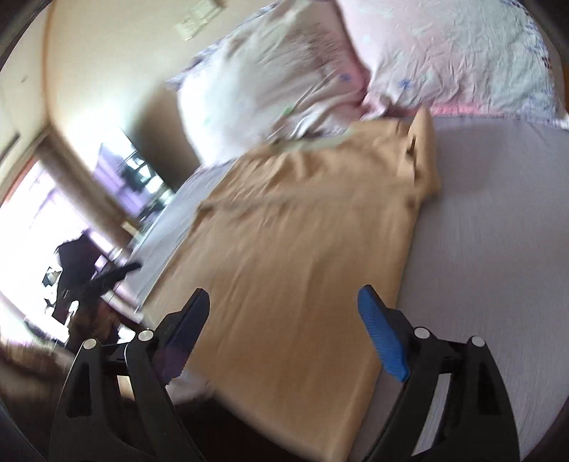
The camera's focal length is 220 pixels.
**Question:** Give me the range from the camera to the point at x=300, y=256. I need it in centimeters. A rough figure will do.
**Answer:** 24

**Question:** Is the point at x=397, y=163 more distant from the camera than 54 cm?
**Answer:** nope

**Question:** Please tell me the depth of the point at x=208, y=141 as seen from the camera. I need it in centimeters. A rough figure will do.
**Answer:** 55

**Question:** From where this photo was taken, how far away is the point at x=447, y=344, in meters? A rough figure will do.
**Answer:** 0.06

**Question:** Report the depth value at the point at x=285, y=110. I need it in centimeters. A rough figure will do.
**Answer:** 40

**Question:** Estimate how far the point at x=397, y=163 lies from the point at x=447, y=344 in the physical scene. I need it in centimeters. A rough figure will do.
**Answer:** 24

